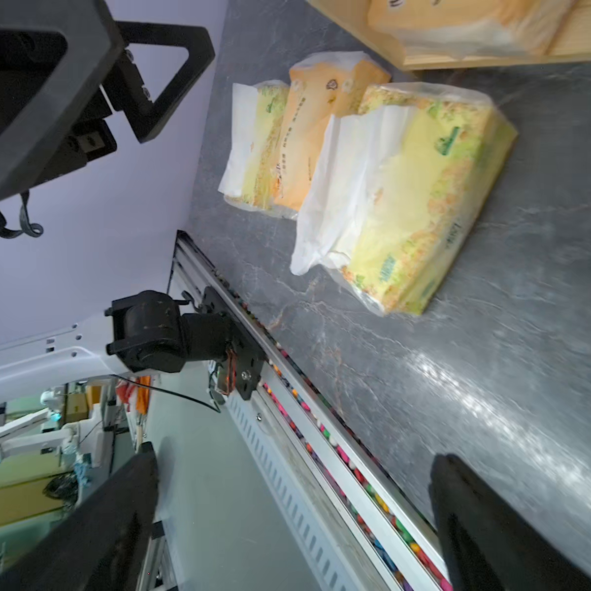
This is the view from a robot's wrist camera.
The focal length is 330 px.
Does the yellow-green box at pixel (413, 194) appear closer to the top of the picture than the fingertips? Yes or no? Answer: Yes.
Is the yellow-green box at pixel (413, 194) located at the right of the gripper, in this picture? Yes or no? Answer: yes
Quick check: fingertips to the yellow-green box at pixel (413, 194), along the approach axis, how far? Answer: About 0.137 m along the axis.
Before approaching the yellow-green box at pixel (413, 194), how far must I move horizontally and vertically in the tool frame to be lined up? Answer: You'd move 0.072 m to the right and 0.046 m up.
